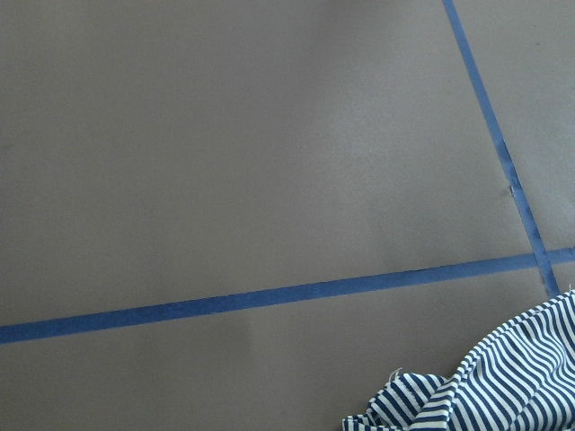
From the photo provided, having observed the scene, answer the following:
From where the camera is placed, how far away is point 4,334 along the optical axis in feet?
0.778

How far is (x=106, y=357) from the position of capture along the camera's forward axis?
9.45 inches

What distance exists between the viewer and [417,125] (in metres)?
0.322

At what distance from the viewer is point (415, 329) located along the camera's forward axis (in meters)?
0.269

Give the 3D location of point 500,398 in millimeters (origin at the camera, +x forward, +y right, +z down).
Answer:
(244, 125, 106)

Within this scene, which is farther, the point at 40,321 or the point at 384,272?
the point at 384,272

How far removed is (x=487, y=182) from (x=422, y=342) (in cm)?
13.2

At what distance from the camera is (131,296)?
0.254 metres

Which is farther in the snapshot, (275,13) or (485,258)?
(275,13)

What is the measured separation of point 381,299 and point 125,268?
164mm

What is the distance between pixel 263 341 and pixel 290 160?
0.413 feet

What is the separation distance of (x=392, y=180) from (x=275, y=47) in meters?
0.140

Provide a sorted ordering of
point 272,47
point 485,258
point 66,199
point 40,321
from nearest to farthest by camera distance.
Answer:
point 40,321, point 66,199, point 485,258, point 272,47

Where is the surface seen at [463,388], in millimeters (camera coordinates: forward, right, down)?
(242, 102, 99)

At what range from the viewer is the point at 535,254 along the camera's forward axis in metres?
0.299

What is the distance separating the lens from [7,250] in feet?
0.832

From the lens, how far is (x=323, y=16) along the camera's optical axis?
1.137 ft

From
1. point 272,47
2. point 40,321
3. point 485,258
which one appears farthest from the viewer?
point 272,47

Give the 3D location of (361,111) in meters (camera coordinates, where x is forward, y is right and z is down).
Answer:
(0.320, 0.056, -0.081)

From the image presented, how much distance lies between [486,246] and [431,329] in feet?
0.246

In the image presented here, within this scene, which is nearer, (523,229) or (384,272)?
(384,272)

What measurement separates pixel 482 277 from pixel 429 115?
130 mm

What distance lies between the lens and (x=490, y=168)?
0.318 meters
